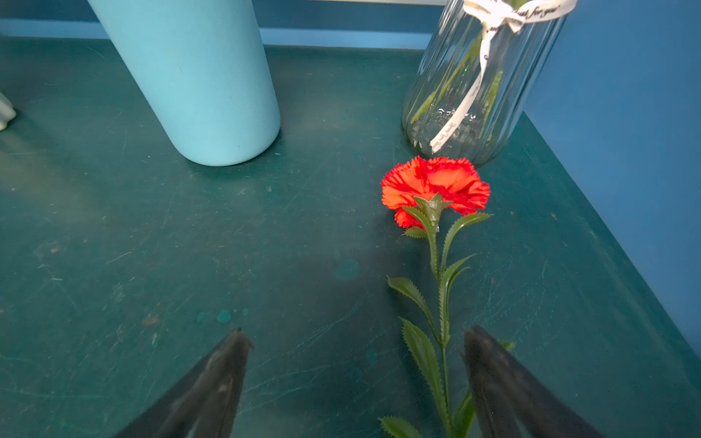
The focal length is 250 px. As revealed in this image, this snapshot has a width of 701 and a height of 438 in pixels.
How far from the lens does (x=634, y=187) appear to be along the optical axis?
0.226m

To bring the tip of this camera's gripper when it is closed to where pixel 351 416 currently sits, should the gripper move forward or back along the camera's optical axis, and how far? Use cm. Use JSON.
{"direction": "forward", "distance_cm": 4.3}

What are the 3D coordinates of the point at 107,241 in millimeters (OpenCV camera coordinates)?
(-182, 25, 183)

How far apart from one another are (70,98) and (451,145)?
1.323ft

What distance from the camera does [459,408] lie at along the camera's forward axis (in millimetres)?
139

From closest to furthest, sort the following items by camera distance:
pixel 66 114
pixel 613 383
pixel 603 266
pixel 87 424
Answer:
pixel 87 424, pixel 613 383, pixel 603 266, pixel 66 114

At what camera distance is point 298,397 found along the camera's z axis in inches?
5.56

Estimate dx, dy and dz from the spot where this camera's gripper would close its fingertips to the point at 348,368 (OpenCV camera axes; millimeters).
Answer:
(-2, 42, 55)

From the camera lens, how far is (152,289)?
0.167 meters

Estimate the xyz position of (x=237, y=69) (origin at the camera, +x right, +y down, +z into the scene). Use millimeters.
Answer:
(-81, -91, 175)

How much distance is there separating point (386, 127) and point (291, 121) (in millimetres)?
107

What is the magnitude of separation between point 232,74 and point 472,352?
0.678ft

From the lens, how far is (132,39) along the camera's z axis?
14.8 centimetres

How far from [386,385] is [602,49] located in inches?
14.97

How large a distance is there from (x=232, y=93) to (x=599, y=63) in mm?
377

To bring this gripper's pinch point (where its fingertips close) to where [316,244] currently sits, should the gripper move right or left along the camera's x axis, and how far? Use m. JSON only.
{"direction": "left", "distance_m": 0.027}

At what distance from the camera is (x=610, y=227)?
23.7cm

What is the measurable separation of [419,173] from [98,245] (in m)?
0.240

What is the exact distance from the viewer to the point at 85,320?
6.06 inches

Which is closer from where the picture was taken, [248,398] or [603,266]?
[248,398]

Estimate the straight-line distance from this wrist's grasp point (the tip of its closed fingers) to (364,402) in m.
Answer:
0.073

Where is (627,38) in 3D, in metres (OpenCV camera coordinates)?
(0.276, -0.155, 0.243)

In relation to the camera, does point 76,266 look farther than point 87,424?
Yes

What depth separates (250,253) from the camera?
0.186 meters

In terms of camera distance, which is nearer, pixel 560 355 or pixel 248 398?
pixel 248 398

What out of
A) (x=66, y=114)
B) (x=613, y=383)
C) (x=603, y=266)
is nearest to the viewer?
(x=613, y=383)

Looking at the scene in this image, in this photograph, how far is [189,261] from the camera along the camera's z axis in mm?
179
